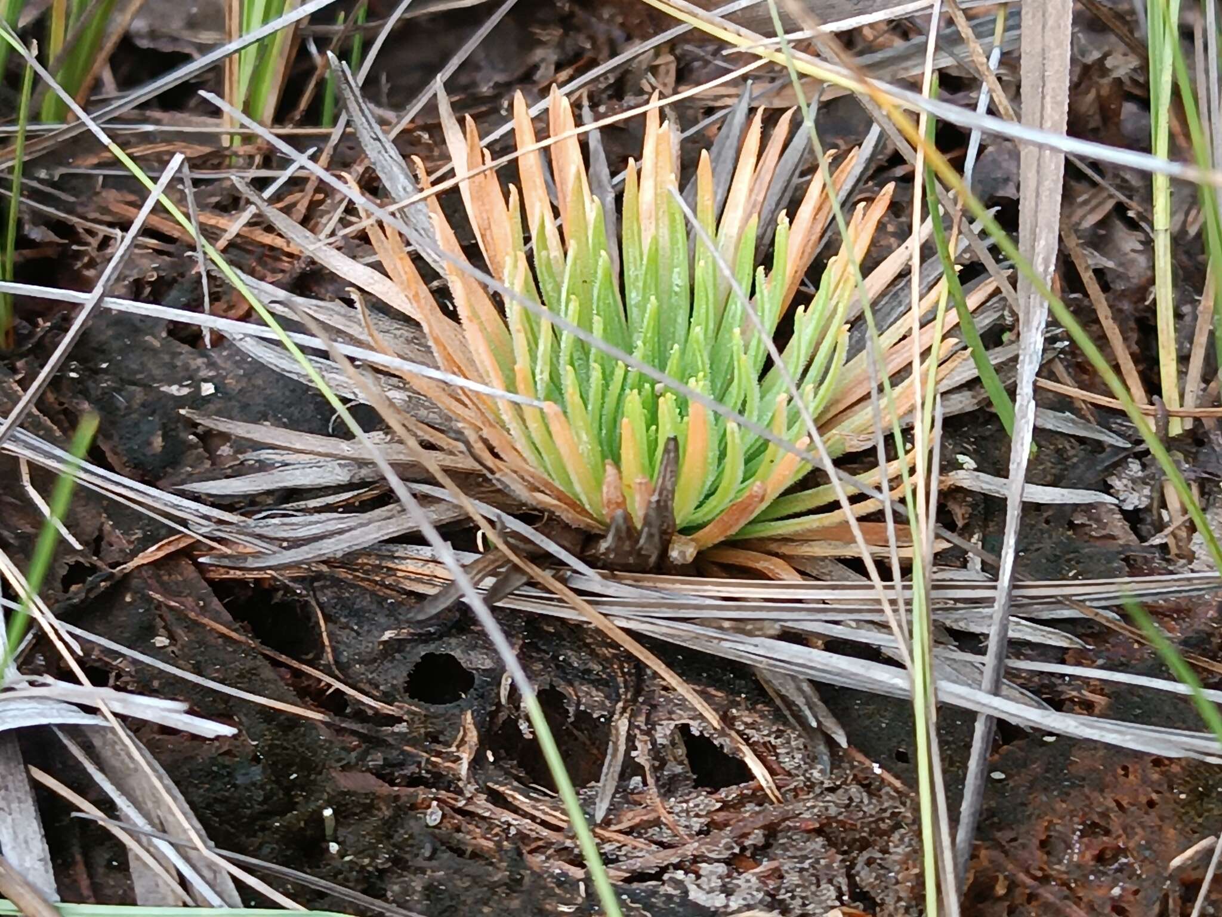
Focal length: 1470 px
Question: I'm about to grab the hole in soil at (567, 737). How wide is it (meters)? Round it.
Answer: 0.02 meters

